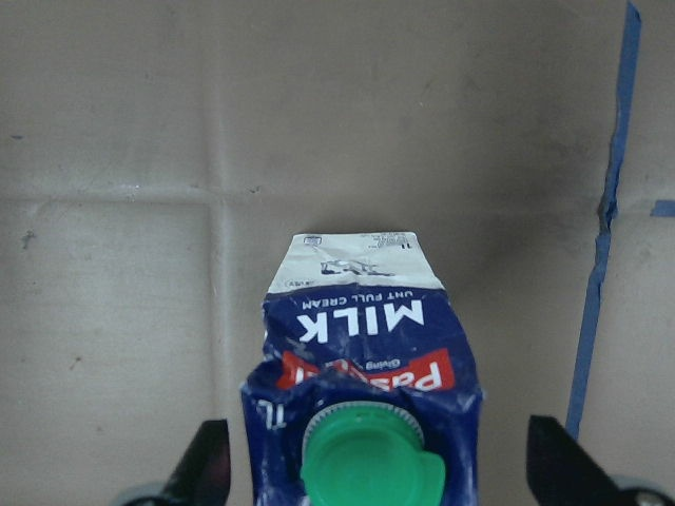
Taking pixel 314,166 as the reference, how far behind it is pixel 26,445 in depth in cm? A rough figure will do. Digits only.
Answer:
5
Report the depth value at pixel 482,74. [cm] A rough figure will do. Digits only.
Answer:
28
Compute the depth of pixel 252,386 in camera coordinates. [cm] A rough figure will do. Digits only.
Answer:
13
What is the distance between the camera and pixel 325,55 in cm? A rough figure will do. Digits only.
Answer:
28
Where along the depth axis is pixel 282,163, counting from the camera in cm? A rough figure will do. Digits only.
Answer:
29
